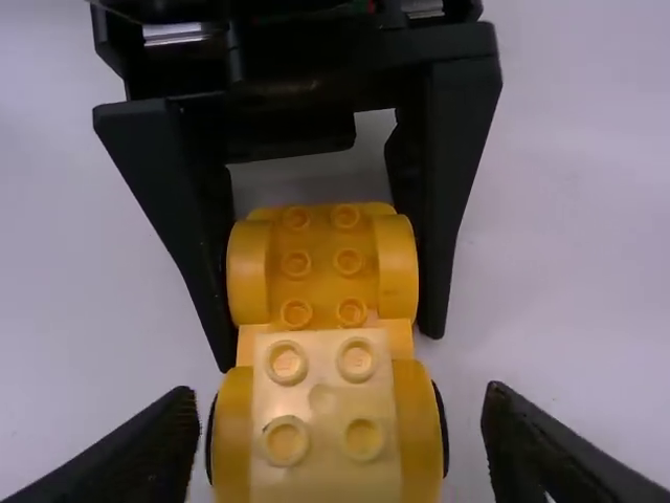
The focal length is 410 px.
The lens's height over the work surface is 13.6 cm.
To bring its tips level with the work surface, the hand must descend 3.6 cm.
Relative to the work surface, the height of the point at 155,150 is 5.9 cm.
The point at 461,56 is 6.8 cm above the work surface.
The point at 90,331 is 0.0 cm above the work surface.
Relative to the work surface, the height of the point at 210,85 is 6.1 cm.
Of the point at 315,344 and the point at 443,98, the point at 315,344 is lower.
